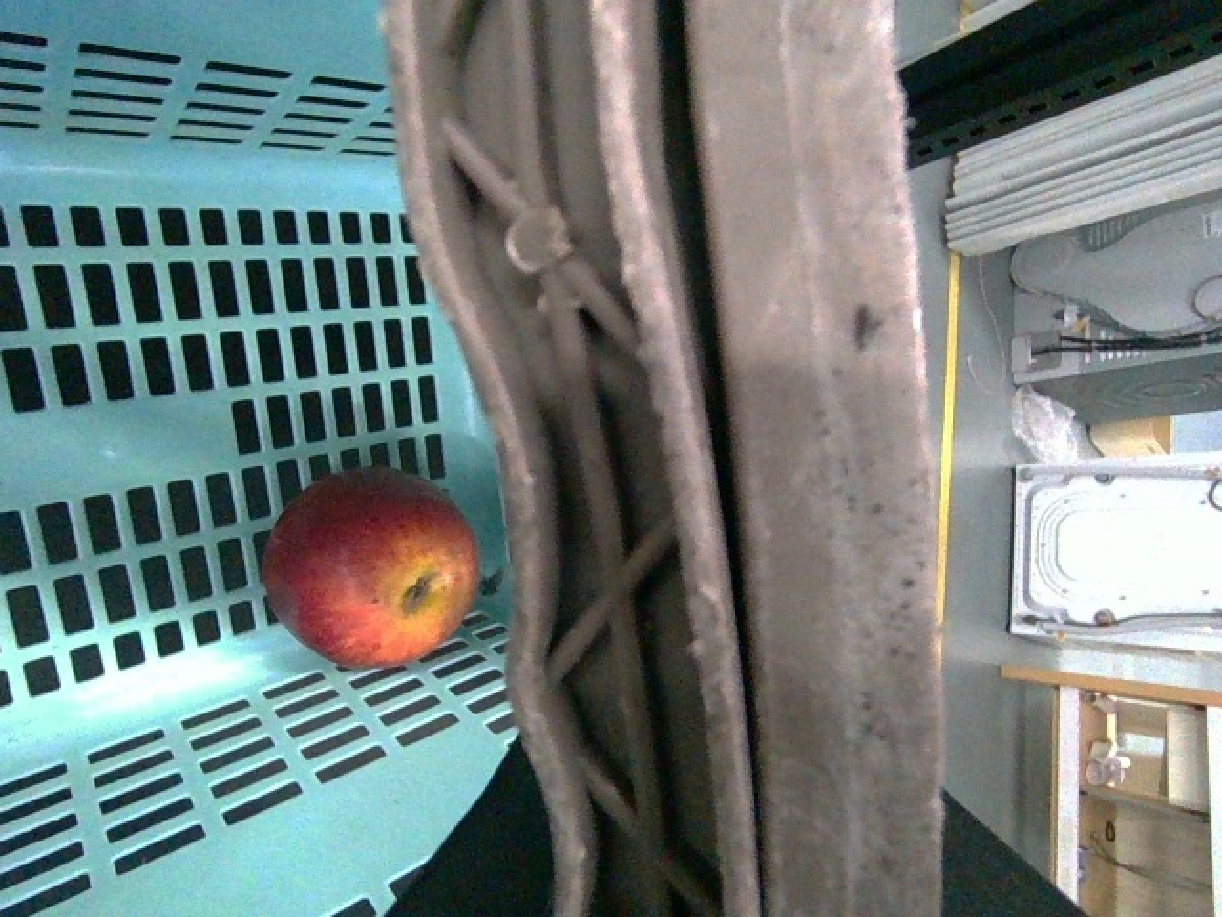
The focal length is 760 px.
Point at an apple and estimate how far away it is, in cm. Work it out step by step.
Position in the image: (371, 558)
Edge pixels: (299, 494), (444, 639)
Size in pixels = sqrt((444 - 299)**2 + (639 - 494)**2) = 205 px
Real size ~ 7.2 cm
Depth = focal length * real size / size in pixels = 760 * 7.2 / 205 = 26.7 cm
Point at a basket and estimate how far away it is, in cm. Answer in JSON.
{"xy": [226, 335], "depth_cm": 27.8}
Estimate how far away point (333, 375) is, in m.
0.306
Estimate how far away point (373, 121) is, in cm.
26.2
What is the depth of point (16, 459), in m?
0.244
